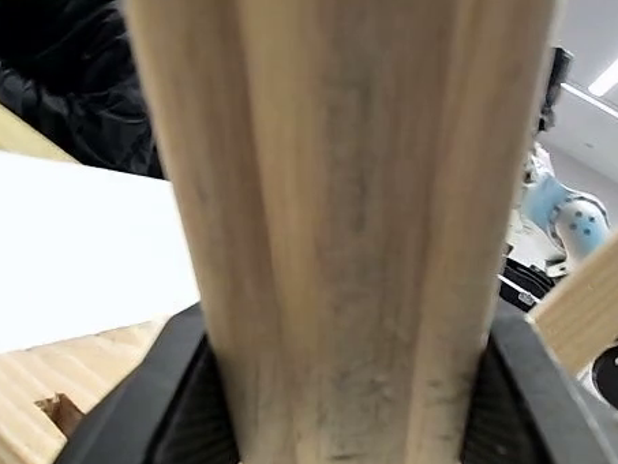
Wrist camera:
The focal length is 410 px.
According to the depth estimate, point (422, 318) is 6 centimeters from the camera.
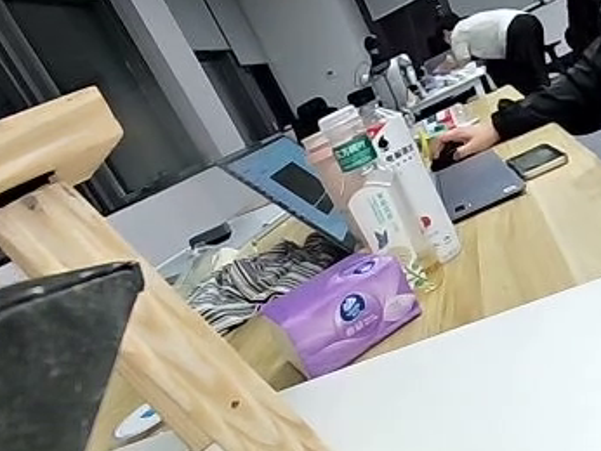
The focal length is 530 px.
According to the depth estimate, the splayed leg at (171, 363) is 26 centimeters from the camera.
